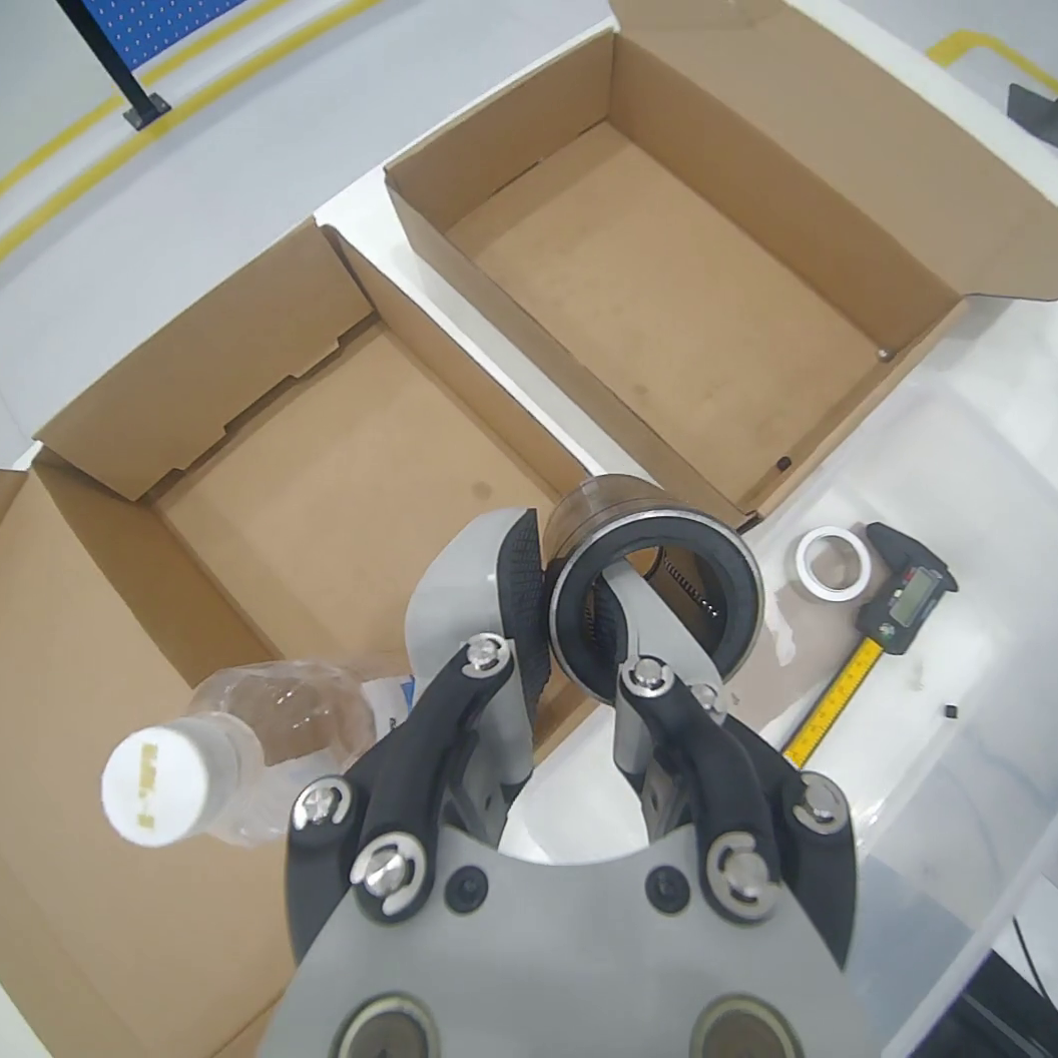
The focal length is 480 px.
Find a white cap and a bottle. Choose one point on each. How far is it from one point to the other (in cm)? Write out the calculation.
White cap: pixel (168, 780), depth: about 11.2 cm
Bottle: pixel (226, 769), depth: about 12.1 cm
Gap across the image: about 1.0 cm
Depth gap = 12.1 - 11.2 = 0.9 cm
Straight-line distance = sqrt(gap across the image^2 + depth gap^2) = sqrt(1.0^2 + 0.9^2) = 1.3 cm
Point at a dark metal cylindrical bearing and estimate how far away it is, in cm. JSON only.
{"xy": [702, 571], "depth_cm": 13.4}
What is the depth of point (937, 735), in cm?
29.6
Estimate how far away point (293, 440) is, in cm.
32.1
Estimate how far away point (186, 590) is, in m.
0.28
